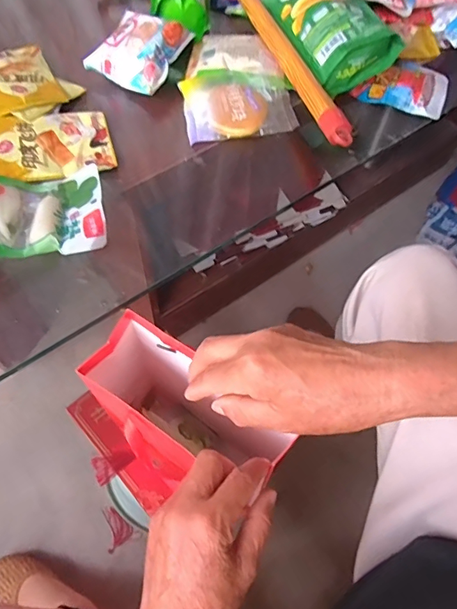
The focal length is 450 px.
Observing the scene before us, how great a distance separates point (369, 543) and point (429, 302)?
0.233 metres

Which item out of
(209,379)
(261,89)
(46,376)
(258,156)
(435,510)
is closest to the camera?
(209,379)

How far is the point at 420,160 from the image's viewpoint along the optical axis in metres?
1.173

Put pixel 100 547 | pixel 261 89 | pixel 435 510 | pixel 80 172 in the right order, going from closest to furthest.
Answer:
1. pixel 435 510
2. pixel 80 172
3. pixel 261 89
4. pixel 100 547

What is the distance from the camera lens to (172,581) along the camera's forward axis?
0.286 metres

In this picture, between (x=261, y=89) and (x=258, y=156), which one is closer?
(x=261, y=89)

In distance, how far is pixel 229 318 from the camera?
38.07 inches

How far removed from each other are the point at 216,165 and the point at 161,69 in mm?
998

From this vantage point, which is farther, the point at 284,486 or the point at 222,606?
the point at 284,486

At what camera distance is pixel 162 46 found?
1.842 ft

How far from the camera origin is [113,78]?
57.6 cm

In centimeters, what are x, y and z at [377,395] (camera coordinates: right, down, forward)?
(8.7, 5.5, 26.8)

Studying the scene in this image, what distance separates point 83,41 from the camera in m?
1.005

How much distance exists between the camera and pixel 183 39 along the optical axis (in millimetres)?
586

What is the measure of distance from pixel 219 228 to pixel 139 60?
3.550ft

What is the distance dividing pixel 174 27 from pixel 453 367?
53.2 cm

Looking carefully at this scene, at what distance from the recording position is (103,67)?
0.573 meters

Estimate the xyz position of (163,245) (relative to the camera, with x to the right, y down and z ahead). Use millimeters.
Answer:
(-128, -113, 858)

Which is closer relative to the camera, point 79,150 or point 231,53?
point 79,150

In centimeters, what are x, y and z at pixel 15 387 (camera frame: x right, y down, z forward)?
(-40.7, 15.9, 81.8)

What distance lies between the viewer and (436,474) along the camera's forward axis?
1.323 ft

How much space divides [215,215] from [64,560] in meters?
1.203

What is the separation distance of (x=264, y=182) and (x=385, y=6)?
0.973m
